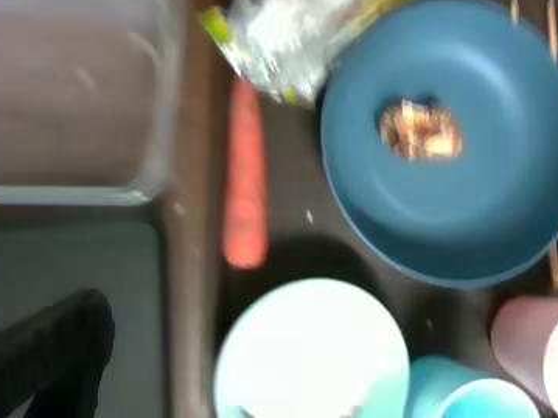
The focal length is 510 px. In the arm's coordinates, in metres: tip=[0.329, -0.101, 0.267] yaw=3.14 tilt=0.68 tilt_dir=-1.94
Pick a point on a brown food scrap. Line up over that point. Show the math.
Brown food scrap: at (418, 128)
Going straight down, the gripper lands at: (248, 251)
Gap right in the picture ~ 0.119 m
Gap up in the picture ~ 0.088 m
Picture right, in the arm's axes = (cos(yaw), sin(yaw)) = (cos(3.14), sin(3.14)) = (-1.000, 0.002)
Picture up, in the arm's axes = (-sin(yaw), cos(yaw)) = (-0.002, -1.000)
Move = gap right * picture right + gap up * picture up = 0.119 * (-1.000, 0.002) + 0.088 * (-0.002, -1.000) = (-0.119, -0.088) m
Goal = tip + move = (0.329, -0.101) + (-0.119, -0.088) = (0.210, -0.189) m
Length of the move = sqrt((-0.119)**2 + (-0.088)**2) = 0.148 m
Lined up before moving (within 0.02 m)? 0.148 >= 0.02, so no
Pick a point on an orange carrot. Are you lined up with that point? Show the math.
Orange carrot: at (246, 216)
Going straight down, the gripper lands at: (248, 251)
Gap right in the picture ~ -0.002 m
Gap up in the picture ~ 0.022 m
Picture right, in the arm's axes = (cos(yaw), sin(yaw)) = (cos(3.14), sin(3.14)) = (-1.000, 0.002)
Picture up, in the arm's axes = (-sin(yaw), cos(yaw)) = (-0.002, -1.000)
Move = gap right * picture right + gap up * picture up = -0.002 * (-1.000, 0.002) + 0.022 * (-0.002, -1.000) = (0.002, -0.022) m
Goal = tip + move = (0.329, -0.101) + (0.002, -0.022) = (0.331, -0.123) m
Length of the move = sqrt(0.002**2 + (-0.022)**2) = 0.022 m
Lined up (within 0.02 m)? 0.022 >= 0.02, so no
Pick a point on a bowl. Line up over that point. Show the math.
Bowl: at (460, 216)
Going straight down, the gripper lands at: (248, 251)
Gap right in the picture ~ 0.163 m
Gap up in the picture ~ 0.024 m
Picture right, in the arm's axes = (cos(yaw), sin(yaw)) = (cos(3.14), sin(3.14)) = (-1.000, 0.002)
Picture up, in the arm's axes = (-sin(yaw), cos(yaw)) = (-0.002, -1.000)
Move = gap right * picture right + gap up * picture up = 0.163 * (-1.000, 0.002) + 0.024 * (-0.002, -1.000) = (-0.163, -0.024) m
Goal = tip + move = (0.329, -0.101) + (-0.163, -0.024) = (0.166, -0.125) m
Length of the move = sqrt((-0.163)**2 + (-0.024)**2) = 0.165 m
Lined up before moving (within 0.02 m)? 0.165 >= 0.02, so no
